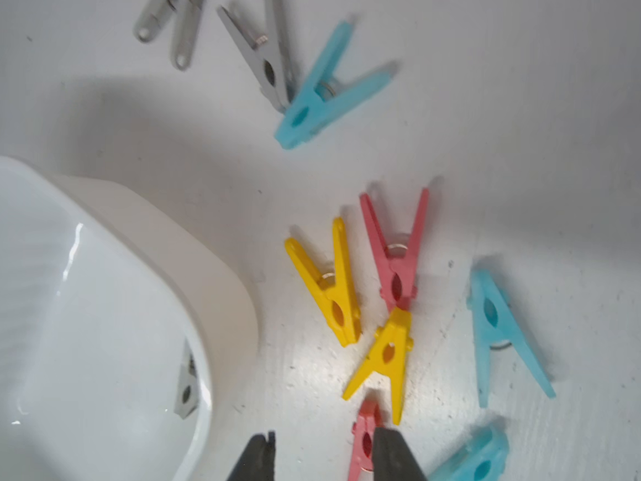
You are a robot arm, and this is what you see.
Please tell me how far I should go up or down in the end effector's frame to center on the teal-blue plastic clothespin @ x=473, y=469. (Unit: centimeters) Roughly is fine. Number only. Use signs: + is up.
-7
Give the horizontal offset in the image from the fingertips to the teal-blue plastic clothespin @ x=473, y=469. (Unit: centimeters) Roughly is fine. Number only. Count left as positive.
-8
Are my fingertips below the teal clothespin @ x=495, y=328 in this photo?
Yep.
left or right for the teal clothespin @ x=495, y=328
right
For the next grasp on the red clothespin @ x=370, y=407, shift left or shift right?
right
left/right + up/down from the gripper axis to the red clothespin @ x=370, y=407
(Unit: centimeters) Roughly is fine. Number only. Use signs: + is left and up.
[-3, -6]
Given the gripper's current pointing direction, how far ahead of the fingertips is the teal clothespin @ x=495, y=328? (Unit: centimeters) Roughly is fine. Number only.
6
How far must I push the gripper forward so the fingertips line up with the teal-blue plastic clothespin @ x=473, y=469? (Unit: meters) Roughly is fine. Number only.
0.04
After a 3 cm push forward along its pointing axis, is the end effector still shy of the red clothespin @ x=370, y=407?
Yep.
